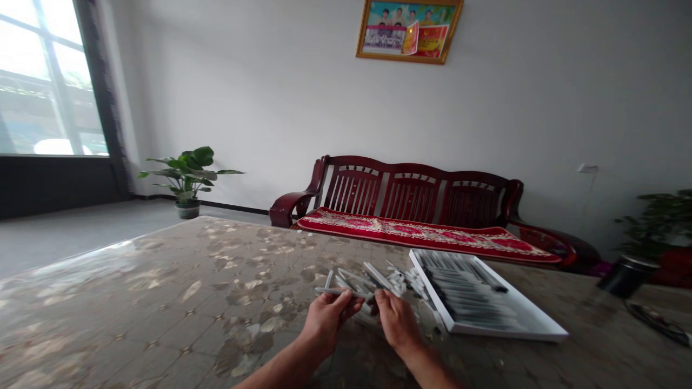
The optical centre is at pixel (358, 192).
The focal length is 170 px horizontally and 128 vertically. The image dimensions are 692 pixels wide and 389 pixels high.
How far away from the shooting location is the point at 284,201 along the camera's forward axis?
38.71 inches

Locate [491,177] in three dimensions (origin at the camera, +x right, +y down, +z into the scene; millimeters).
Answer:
(1148, -167, 1474)

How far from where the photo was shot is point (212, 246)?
0.547m

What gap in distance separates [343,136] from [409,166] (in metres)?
0.701

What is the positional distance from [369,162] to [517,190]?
1265 mm

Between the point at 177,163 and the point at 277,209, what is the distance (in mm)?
1175

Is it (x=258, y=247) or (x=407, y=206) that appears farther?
(x=407, y=206)

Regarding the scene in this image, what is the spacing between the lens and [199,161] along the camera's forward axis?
60.08 inches

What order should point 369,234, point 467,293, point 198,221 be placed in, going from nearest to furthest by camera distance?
point 467,293
point 198,221
point 369,234

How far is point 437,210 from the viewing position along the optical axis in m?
1.476

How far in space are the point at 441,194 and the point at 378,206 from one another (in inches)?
21.87

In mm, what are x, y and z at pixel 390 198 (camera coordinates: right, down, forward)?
(270, 79, 1485)

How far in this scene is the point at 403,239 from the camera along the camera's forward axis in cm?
98.5

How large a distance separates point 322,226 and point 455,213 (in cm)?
116.2

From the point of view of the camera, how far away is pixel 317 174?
1457 millimetres

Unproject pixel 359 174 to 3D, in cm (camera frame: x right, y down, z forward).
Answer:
(0.3, -20.2, 149.1)

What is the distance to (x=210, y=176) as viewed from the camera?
1372mm

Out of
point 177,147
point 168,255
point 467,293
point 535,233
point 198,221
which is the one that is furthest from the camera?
point 177,147

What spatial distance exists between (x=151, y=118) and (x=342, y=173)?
1902 millimetres

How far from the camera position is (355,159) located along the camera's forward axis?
145.4 cm

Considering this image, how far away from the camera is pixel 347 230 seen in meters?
1.008

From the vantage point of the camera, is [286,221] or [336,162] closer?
[286,221]
